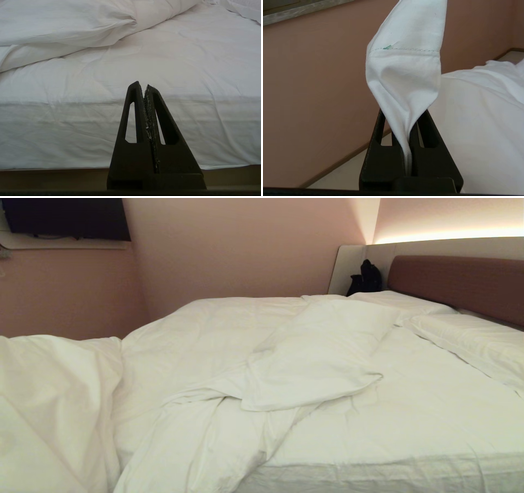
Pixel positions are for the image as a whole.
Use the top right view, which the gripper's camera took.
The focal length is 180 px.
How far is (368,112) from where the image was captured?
129.6 centimetres

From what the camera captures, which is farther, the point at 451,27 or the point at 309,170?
the point at 451,27

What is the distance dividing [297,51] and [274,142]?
53.0 cm

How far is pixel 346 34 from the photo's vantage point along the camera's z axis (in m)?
1.021

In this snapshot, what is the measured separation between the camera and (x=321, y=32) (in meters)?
0.941

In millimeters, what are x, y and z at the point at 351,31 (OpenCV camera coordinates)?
(-251, -389, 1031)

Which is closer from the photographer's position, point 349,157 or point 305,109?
point 305,109

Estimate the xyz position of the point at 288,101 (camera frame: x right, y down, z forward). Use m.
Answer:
(-0.584, 0.017, 0.949)

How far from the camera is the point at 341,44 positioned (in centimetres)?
102.5

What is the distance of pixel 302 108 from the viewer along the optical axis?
100.5 centimetres

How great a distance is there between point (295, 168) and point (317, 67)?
662 mm

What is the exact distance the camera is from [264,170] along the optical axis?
98.2cm

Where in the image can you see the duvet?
[405,71]

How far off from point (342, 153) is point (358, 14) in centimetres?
93.9

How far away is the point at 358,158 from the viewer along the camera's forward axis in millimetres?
1268

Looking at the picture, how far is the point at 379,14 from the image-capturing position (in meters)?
1.100

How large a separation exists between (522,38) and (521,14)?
11.27 inches

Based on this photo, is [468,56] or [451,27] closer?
[451,27]
